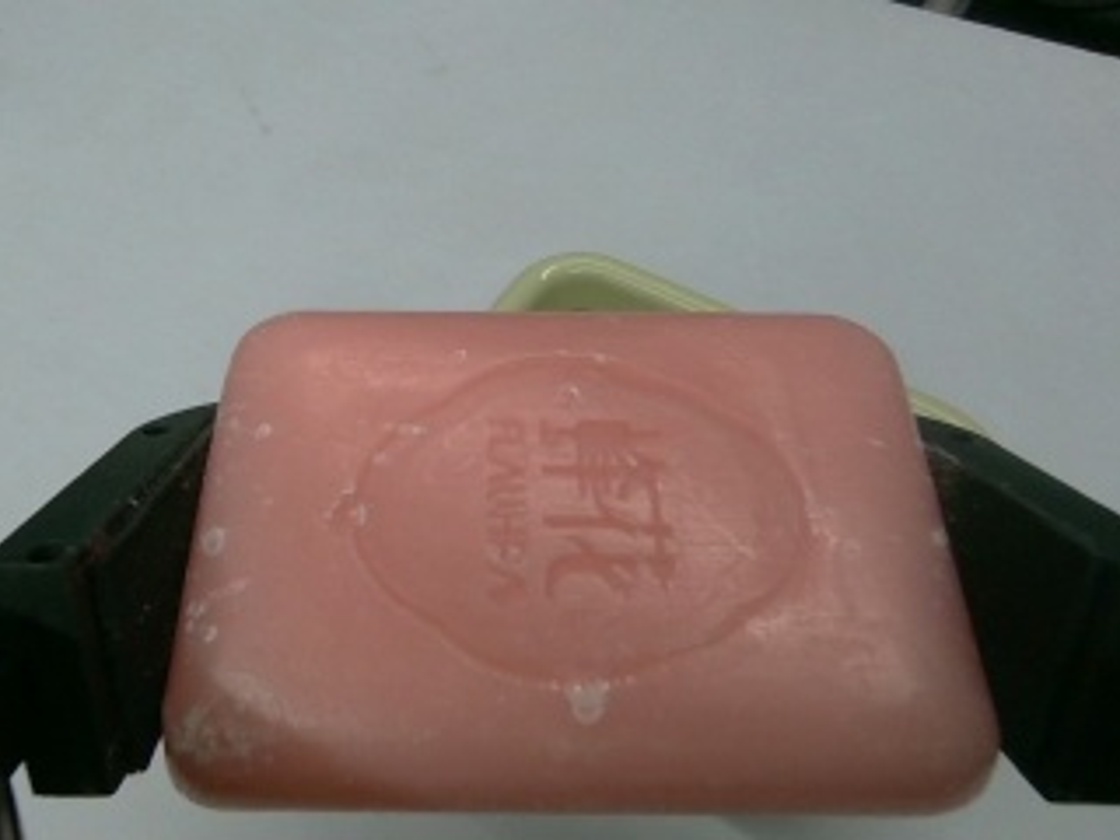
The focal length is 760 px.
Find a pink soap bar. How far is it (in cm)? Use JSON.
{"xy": [572, 589], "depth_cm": 6.9}
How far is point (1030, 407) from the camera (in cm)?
20.3
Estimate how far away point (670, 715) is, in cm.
6.4
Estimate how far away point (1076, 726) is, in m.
0.066
